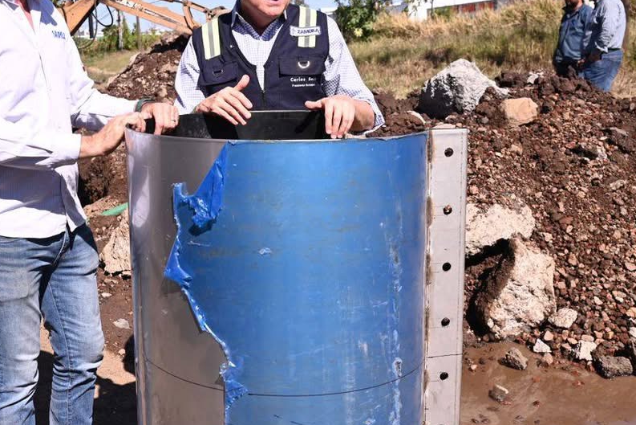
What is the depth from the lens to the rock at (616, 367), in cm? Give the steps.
Edges: (595, 366), (632, 366)
Real size parallel to the image plane ≈ 21.6 cm
Size in pixels = 632 - 595 = 37 px
Focal length ≈ 770 px
Depth = focal length × real size / size in pixels = 770 × 21.6 / 37 = 449.5 cm
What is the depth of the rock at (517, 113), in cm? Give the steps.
Edges: (501, 109), (538, 109)
Real size parallel to the image plane ≈ 31.9 cm
Size in pixels = 538 - 501 = 37 px
Depth = focal length × real size / size in pixels = 770 × 31.9 / 37 = 663.9 cm
